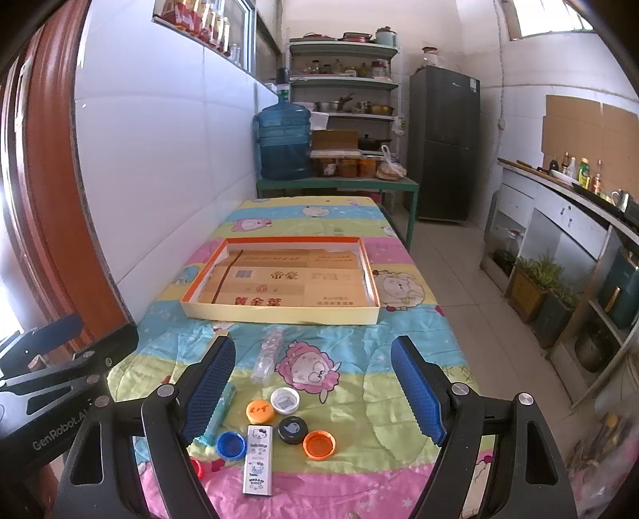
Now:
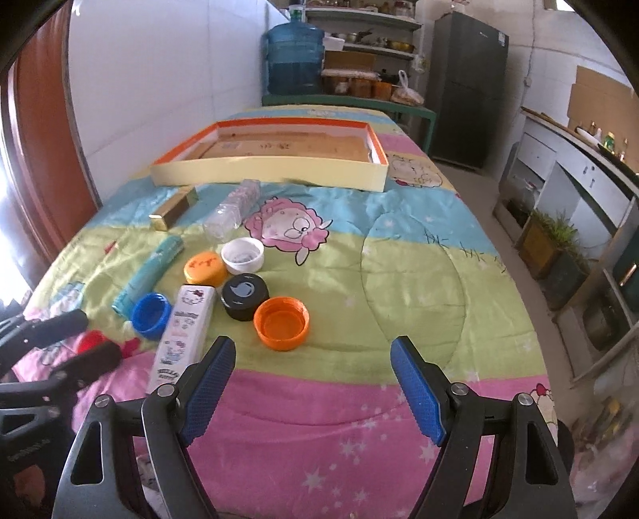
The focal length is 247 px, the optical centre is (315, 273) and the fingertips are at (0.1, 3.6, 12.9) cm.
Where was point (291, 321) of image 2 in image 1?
[324, 443]
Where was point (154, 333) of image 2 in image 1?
[239, 457]
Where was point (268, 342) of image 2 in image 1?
[313, 457]
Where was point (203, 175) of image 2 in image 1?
[231, 315]
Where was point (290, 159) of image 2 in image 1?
[302, 308]
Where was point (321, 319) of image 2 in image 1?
[342, 438]
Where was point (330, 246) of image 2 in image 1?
[341, 387]
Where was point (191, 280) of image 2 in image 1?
[254, 421]
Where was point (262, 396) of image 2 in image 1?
[313, 485]
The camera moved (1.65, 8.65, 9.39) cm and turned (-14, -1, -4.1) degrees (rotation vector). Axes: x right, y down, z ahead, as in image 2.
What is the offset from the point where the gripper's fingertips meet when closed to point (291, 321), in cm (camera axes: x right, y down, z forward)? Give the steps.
Same point in image 1: (324, 443)
Lens distortion: too large to triangulate
Estimated depth ≈ 14.2 cm
Right of the camera = (x - centre x) * depth / focal length = (291 - 315) * 14.2 / 247 = -1.4 cm
Down from the camera = (y - centre y) * depth / focal length = (321 - 273) * 14.2 / 247 = 2.8 cm
From the fingertips = (right, down, depth) - fingertips = (-1.4, 2.8, 14.2) - (0.1, 3.6, 12.9) = (-1.5, -0.8, 1.3) cm
Would the fingertips close on that exact spot? maybe
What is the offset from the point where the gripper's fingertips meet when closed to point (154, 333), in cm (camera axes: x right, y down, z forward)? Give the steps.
Same point in image 1: (239, 457)
Lens distortion: large, but it has little effect on this depth
Without the rotation = (239, 457) rotated by (14, 1, 4.1) degrees = (244, 371)
Parallax in x = 244 - 154 = 90 px
Pixels from centre = 244 - 315 = -71 px
Depth = (focal length * move right - pixels from centre * move ahead) / parallax = (247 * 1.65 - (-71) * 9.39) / 90 = (407.55 - (-666.69)) / 90 = 1074.24 / 90 = 11.9 cm
Right of the camera ≈ -9.4 cm
Down from the camera ≈ 3.6 cm
From the fingertips = (right, down, depth) - fingertips = (-9.4, 3.6, 11.9) - (0.1, 3.6, 12.9) = (-9.5, 0.0, -1.0) cm
Would the fingertips close on that exact spot? no
